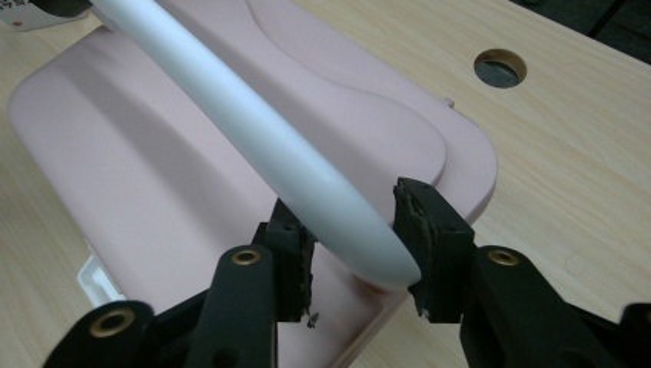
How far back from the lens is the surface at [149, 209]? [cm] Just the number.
13.9

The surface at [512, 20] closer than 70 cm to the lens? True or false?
True.

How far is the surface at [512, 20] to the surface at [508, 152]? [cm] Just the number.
15.8

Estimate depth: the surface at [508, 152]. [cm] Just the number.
29.3

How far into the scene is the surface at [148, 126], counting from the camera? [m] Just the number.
0.164

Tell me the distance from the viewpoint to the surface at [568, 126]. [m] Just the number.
0.297

